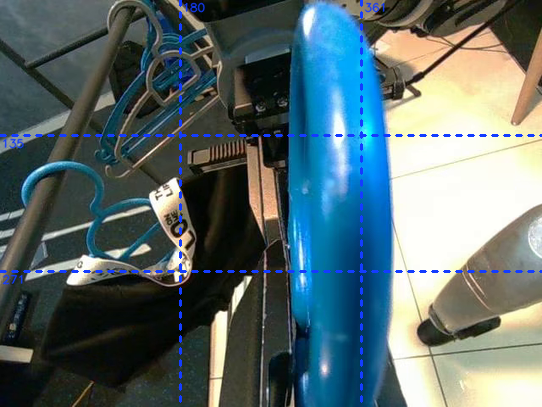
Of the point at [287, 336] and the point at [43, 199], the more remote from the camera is the point at [43, 199].
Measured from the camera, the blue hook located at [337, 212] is 5.6 cm away.
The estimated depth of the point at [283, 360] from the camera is 6.7 cm.
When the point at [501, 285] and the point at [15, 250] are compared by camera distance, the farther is the point at [501, 285].
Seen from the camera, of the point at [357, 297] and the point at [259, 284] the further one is the point at [259, 284].
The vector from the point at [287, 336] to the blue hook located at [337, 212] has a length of 3.0 cm.
